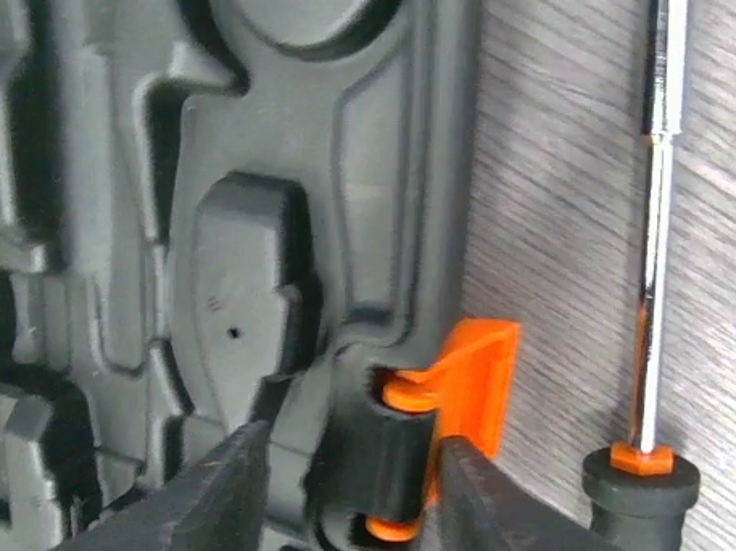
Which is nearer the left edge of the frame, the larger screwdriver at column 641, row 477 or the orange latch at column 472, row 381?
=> the orange latch
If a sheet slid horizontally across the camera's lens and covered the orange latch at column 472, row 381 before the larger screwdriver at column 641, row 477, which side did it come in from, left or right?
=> left
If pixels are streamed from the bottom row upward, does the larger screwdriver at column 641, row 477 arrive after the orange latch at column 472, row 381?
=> no
